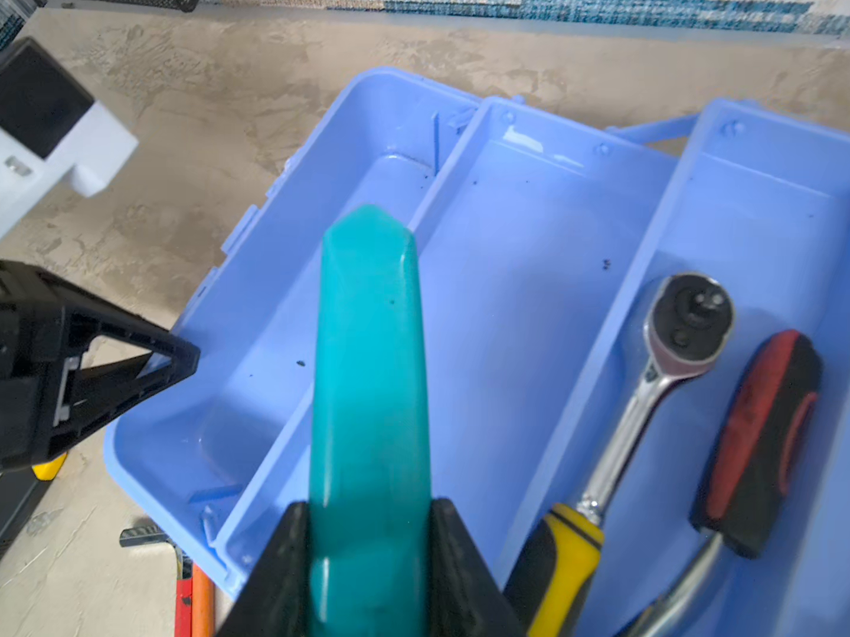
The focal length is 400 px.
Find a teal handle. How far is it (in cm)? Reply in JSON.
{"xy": [369, 486], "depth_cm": 8.6}
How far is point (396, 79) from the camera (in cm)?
24.7
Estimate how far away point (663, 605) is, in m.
0.110
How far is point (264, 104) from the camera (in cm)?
37.0
